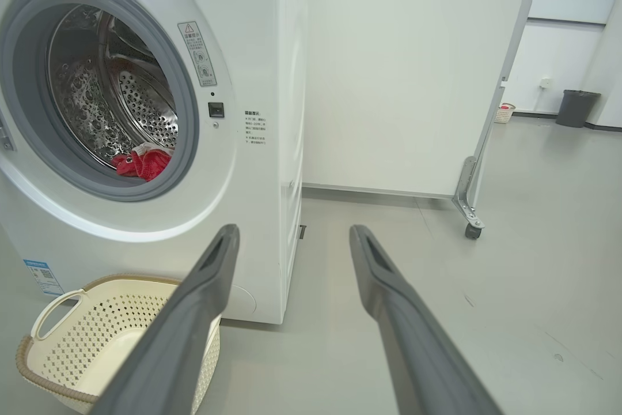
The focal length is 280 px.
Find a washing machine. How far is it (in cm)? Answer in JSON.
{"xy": [197, 94], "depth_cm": 39.6}
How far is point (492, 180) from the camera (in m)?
1.355
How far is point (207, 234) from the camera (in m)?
0.499
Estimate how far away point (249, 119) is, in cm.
38.7
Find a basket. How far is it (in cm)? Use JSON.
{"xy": [69, 359], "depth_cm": 49.3}
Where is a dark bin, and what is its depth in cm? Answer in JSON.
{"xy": [579, 100], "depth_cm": 227.9}
